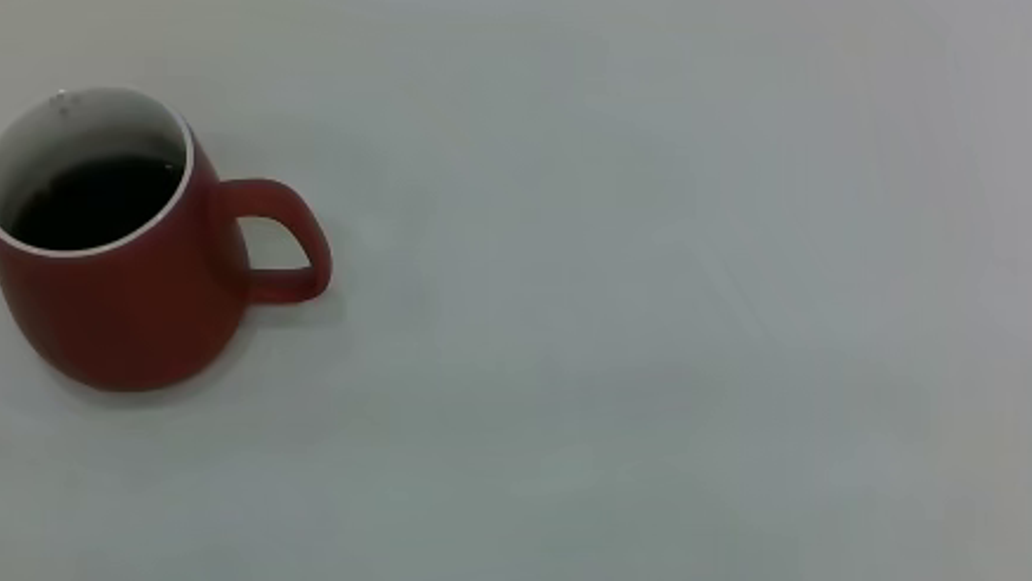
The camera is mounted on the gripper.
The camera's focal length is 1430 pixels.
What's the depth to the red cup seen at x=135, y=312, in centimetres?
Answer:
53
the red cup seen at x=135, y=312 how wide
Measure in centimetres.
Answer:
9
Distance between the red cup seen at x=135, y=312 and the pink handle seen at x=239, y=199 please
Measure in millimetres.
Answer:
60
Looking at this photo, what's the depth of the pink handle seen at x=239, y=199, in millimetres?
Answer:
545
